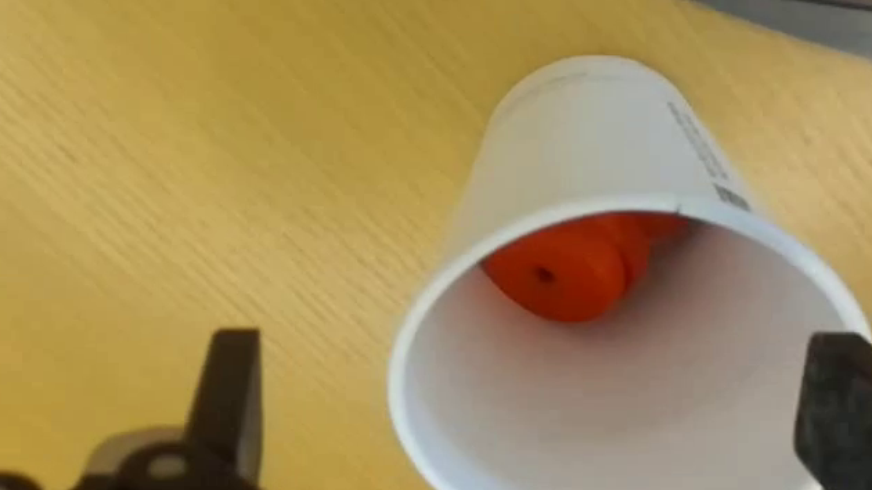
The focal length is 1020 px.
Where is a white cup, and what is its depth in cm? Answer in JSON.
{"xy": [600, 431], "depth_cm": 23.9}
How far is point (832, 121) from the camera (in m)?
0.273
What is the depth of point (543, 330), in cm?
26.8
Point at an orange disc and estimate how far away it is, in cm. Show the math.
Position in the image: (569, 267)
Opposite edges: (506, 293), (645, 250)
Apparent span = sqrt((645 - 506)^2 + (293 - 250)^2) = 145 px
True span: about 3.9 cm
Depth = focal length * true span / apparent span = 1020 * 3.9 / 145 = 27.4 cm
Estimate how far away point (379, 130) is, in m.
0.294
